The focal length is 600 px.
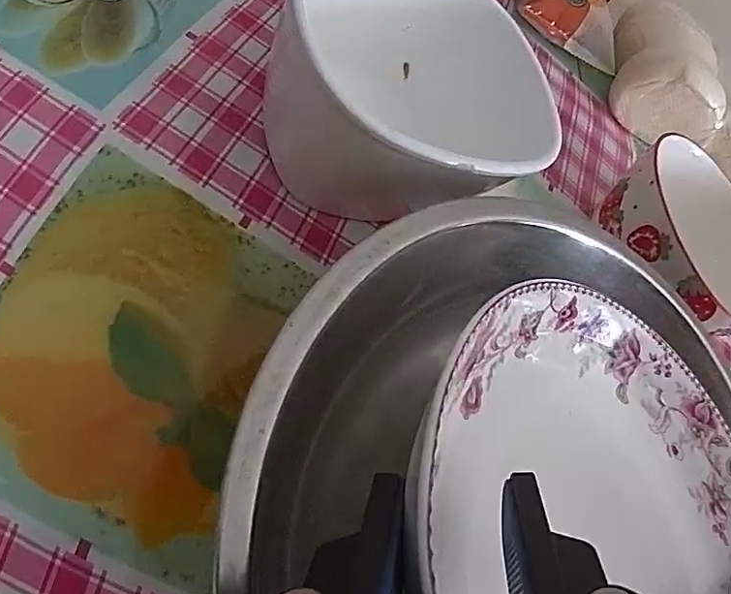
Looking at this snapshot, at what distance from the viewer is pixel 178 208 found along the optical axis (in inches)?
7.65

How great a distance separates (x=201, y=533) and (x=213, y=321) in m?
0.066

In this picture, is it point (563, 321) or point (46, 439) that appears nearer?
point (46, 439)

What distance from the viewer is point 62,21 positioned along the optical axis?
0.196 meters

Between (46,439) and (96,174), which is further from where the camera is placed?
(96,174)

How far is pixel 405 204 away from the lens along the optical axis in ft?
0.687

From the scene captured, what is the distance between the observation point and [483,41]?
238 millimetres

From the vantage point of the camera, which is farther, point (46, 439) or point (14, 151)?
point (14, 151)

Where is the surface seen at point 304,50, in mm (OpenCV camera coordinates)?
(-20, -72, 164)

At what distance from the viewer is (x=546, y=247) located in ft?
0.603

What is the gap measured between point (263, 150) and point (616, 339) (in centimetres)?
14.6

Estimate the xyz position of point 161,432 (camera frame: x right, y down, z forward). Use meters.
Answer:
(-0.060, 0.038, 0.163)

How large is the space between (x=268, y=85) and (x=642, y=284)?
15.7 centimetres

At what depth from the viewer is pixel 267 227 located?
0.209 m

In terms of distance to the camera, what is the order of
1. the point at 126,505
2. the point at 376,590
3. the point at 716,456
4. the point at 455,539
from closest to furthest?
the point at 376,590 → the point at 455,539 → the point at 126,505 → the point at 716,456

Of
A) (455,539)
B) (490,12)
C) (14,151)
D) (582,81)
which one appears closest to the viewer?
(455,539)

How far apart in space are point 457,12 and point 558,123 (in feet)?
0.232

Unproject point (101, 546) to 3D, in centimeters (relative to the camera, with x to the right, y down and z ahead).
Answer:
(-7.5, 6.5, 14.1)

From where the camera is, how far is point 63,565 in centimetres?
13.4

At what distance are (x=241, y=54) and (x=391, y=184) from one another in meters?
0.101

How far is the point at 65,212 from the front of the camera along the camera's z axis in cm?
17.3

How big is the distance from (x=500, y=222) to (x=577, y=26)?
269 millimetres

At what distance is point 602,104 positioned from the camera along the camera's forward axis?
0.380 meters
